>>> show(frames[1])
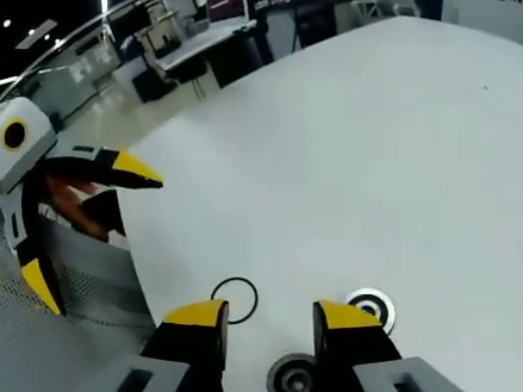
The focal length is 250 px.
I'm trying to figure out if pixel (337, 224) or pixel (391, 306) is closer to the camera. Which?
Pixel (391, 306).
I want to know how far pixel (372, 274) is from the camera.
18.0 cm.
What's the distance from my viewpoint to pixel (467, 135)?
23.5 cm.
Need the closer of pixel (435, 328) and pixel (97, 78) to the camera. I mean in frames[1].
Pixel (435, 328).
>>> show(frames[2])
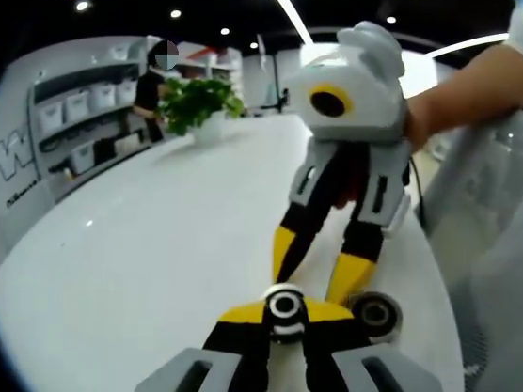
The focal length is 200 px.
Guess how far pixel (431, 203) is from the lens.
19.6 cm.
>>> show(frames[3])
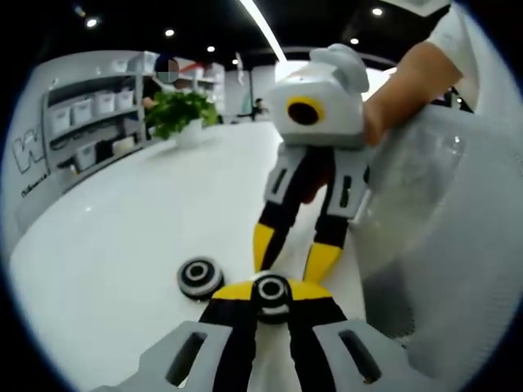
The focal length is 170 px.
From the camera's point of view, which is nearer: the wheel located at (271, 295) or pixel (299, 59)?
The wheel located at (271, 295).
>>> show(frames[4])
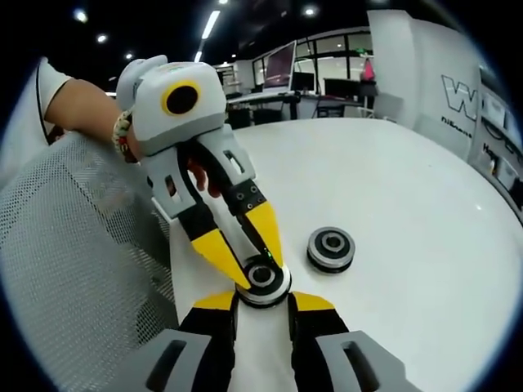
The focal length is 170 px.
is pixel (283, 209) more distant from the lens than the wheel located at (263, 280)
Yep.
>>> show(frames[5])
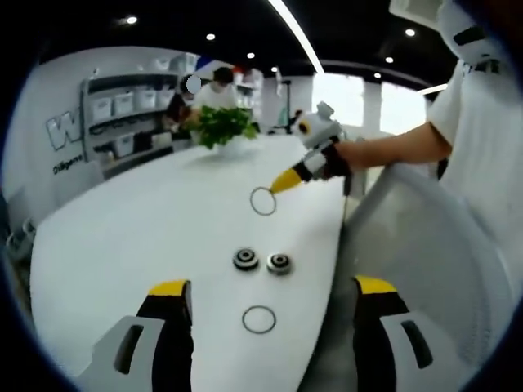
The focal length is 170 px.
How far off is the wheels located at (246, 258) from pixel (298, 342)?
15.3 cm.
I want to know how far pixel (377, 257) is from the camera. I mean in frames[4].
13.6 cm.
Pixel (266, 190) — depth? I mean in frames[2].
31.9 cm.
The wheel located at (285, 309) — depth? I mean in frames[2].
11.8 cm.
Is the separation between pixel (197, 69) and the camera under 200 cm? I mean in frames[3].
Nope.
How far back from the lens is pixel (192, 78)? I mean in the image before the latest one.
8.1 cm.
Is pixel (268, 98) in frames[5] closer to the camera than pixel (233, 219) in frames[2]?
Nope.
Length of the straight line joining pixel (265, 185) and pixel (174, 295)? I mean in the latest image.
52.0 cm.
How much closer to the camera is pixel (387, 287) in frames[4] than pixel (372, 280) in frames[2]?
2.9 cm.
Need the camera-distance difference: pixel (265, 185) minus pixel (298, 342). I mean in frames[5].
42.8 cm.
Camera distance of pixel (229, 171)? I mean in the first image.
32.0 cm.
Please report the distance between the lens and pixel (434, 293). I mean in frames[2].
10.6 cm.
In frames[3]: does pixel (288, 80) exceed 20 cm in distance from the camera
Nope.
